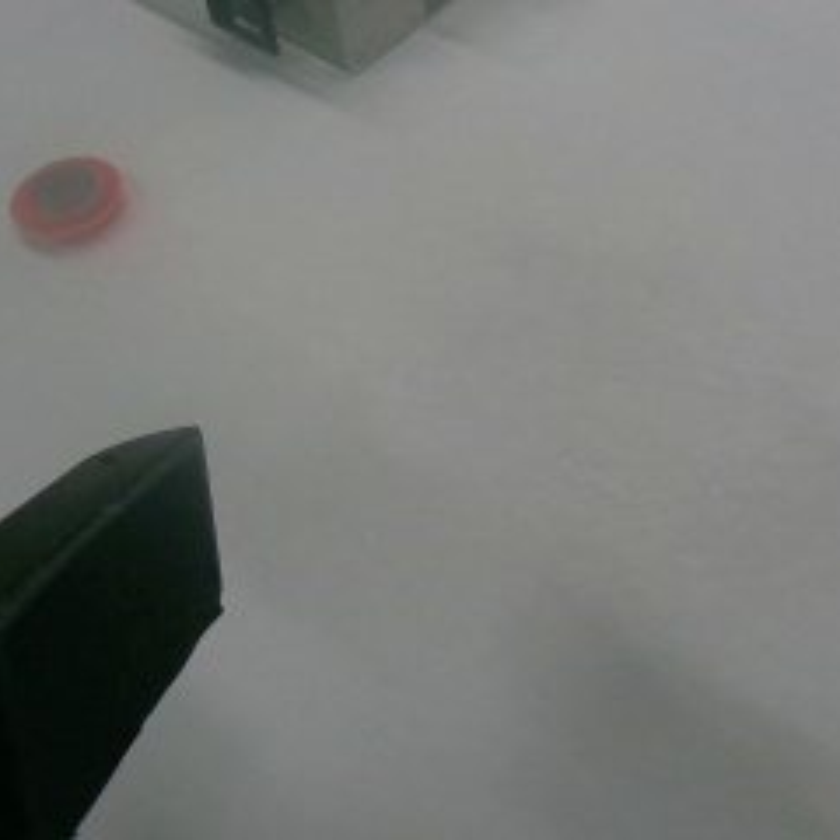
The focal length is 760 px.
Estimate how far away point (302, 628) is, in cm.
15.3
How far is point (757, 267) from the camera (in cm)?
19.6
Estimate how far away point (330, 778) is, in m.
0.139
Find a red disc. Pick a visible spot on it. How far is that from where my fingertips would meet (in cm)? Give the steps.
Where the fingertips would meet: pixel (573, 463), depth ~ 11.2 cm
Red disc: pixel (68, 197), depth ~ 20.5 cm
Forward = object depth - fingertip depth = 20.5 - 11.2 = 9.3 cm
Right of the fingertips ~ -13.0 cm
Down from the fingertips ~ -6.7 cm
Distance = sqrt(forward**2 + right**2 + down**2) = sqrt(9.3**2 + (-13.0)**2 + (-6.7)**2) = 17.3 cm
